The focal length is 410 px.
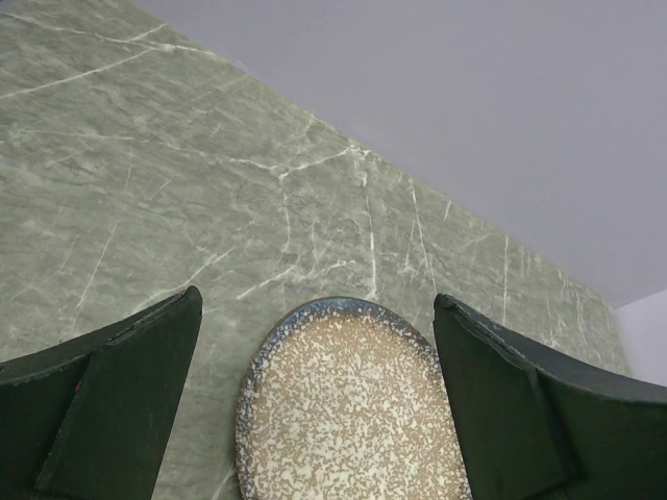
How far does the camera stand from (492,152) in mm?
640

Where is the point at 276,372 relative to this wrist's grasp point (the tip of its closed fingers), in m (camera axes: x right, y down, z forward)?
(-0.044, 0.090, 0.216)

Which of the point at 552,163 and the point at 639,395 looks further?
the point at 552,163

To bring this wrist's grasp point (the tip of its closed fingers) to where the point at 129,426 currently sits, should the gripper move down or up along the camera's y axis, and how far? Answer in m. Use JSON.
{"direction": "down", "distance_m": 0.025}

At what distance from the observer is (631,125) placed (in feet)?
1.903

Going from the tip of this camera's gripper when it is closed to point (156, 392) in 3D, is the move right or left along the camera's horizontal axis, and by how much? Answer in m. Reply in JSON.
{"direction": "left", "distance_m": 0.043}

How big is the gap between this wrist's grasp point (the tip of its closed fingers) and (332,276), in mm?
324

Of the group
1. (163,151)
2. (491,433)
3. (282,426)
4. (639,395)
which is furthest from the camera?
(163,151)

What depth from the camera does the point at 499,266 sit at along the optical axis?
2.300 feet

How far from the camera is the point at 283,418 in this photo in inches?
13.76

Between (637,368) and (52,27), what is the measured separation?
3.623ft

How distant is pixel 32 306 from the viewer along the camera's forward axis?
0.294 m

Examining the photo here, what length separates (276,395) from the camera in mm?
355

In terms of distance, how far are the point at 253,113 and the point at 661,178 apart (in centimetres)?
64.0

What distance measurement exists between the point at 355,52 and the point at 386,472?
0.501 meters

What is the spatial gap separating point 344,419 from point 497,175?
1.590 feet

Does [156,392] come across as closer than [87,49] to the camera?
Yes

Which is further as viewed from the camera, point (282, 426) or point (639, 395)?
point (282, 426)

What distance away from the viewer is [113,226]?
357 millimetres

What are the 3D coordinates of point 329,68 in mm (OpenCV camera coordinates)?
(-3, -255, 562)

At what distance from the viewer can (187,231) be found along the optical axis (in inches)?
15.57

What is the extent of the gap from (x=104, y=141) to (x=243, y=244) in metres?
0.166

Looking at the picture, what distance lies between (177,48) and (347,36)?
21.8cm

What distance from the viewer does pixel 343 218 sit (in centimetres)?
53.4

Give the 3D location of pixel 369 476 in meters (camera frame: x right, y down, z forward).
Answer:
(0.034, 0.203, 0.367)

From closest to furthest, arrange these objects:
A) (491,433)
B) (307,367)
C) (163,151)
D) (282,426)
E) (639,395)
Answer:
(639,395) < (491,433) < (282,426) < (307,367) < (163,151)

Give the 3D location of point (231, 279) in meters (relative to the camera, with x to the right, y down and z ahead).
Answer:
(-0.098, 0.026, 0.398)
